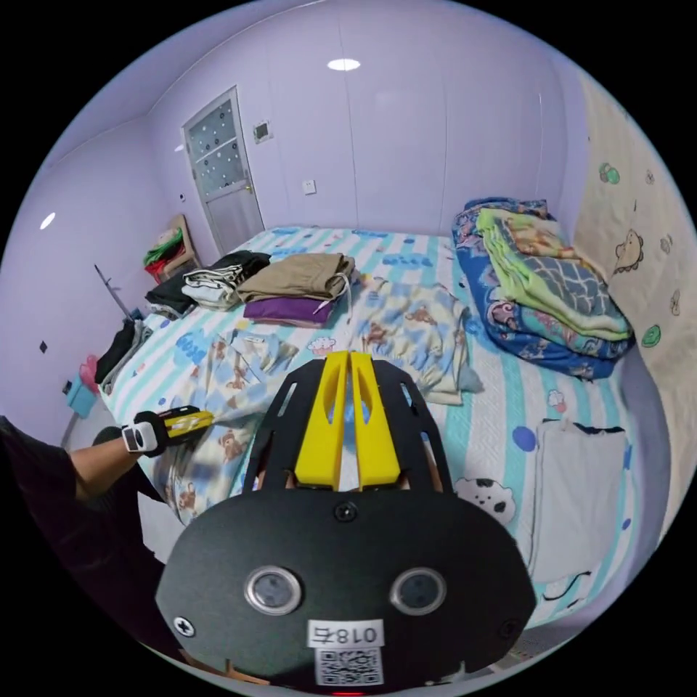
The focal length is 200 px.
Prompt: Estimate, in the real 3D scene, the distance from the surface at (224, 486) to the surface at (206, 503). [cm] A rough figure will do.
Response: 6 cm.

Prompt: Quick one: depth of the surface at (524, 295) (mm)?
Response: 385 mm.

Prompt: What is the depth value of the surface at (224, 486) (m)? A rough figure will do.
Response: 0.31 m.

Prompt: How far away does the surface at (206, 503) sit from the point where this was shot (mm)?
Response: 288 mm.

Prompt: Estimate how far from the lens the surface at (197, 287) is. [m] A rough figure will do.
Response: 0.72 m.

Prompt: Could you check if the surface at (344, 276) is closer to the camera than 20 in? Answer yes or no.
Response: No.

